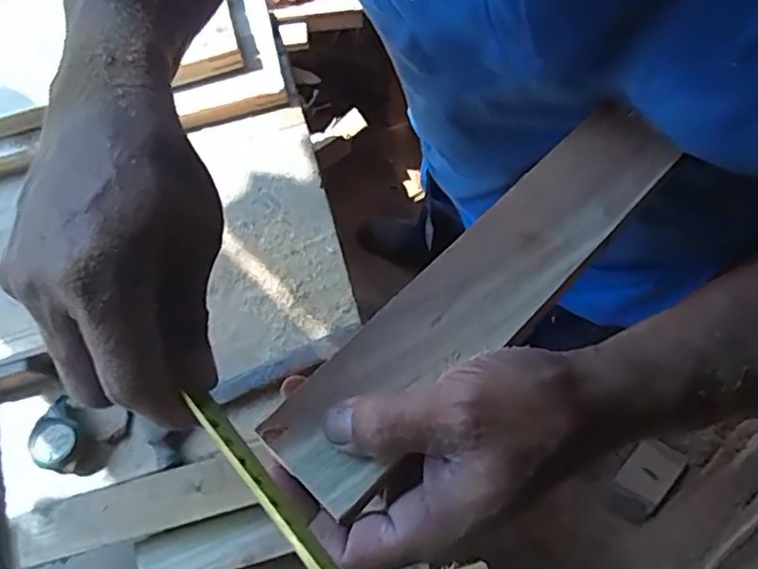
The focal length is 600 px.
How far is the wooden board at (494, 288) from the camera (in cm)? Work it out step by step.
Edges: (298, 479), (653, 126)
Actual span ≈ 23.2 cm
Apparent span = √((653 − 298)² + (479 − 126)²) = 501 px
Distance = focal length × actual span ÷ apparent span = 600 × 23.2 ÷ 501 = 27.8 cm
